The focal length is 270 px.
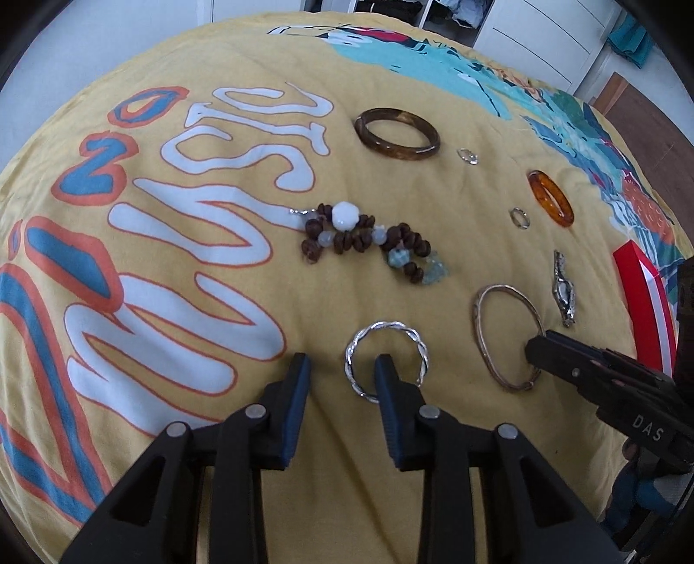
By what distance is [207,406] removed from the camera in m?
0.080

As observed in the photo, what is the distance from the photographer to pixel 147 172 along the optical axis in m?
0.121

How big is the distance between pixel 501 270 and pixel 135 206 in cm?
22.3

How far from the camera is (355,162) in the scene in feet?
0.536

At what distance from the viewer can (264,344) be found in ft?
0.318

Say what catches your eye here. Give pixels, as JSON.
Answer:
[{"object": "dark brown bangle", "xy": [397, 134]}, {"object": "yellow printed bedspread", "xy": [216, 65]}, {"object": "twisted silver bangle", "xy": [385, 329]}, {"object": "brown bead bracelet", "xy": [369, 239]}, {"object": "red jewelry box", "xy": [643, 299]}]

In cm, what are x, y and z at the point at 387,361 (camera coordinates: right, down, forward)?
(1.8, 2.7, 10.3)

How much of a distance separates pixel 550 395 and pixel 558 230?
0.555 feet

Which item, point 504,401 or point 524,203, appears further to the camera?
point 524,203

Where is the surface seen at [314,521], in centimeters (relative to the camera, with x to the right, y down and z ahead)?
(-1.1, 8.8, 7.4)

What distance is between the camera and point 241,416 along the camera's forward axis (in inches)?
2.87

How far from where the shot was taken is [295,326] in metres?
0.104

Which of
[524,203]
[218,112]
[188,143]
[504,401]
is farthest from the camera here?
[524,203]

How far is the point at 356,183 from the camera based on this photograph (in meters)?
0.154

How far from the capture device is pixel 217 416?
79 mm

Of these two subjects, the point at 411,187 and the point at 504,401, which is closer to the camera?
the point at 504,401

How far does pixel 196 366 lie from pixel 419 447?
0.263 feet

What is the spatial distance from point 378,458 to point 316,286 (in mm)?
77
